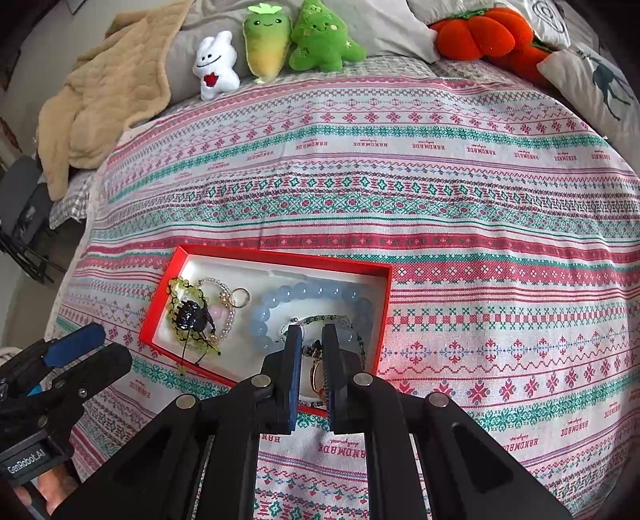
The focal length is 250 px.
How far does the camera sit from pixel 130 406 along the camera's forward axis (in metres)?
0.185

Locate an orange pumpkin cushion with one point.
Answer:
[480,34]

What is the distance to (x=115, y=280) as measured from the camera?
0.871ft

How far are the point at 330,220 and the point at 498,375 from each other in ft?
0.650

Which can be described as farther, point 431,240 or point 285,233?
point 285,233

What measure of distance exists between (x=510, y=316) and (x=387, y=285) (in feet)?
0.394

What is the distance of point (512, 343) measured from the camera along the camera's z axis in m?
0.142

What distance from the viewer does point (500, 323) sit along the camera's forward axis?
0.489ft

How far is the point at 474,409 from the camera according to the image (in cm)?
12.9

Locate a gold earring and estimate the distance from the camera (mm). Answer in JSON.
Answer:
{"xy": [313, 373], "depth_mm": 140}

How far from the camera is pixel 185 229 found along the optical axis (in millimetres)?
263

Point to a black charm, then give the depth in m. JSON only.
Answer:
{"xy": [190, 315], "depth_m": 0.169}

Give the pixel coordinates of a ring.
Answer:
(236, 298)

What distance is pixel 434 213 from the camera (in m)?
0.209

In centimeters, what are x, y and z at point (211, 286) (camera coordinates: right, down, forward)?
(-8.5, 1.3, 19.4)

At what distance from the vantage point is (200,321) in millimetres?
171

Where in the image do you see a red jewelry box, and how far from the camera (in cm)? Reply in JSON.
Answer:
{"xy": [276, 255], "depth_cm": 17.4}

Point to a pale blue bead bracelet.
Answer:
(303, 296)

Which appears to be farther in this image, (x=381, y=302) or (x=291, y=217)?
(x=291, y=217)

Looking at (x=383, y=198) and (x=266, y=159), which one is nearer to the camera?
(x=383, y=198)

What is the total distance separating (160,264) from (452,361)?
31.6cm

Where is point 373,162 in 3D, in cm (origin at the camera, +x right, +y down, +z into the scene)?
(6.8, -12.2, 25.4)

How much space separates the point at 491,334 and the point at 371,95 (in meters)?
0.332
